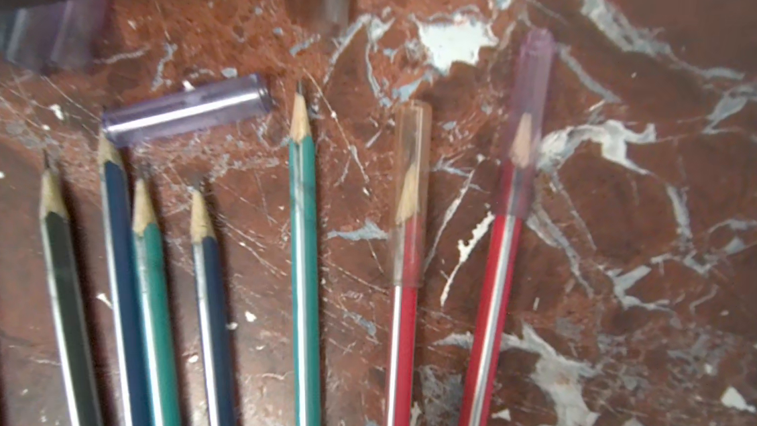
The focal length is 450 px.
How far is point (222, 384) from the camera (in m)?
0.126
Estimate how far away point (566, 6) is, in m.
0.128
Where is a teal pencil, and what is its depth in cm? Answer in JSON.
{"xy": [301, 135], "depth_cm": 12.7}
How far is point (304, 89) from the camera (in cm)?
13.2
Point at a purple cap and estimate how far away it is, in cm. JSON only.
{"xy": [225, 101], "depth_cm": 12.4}
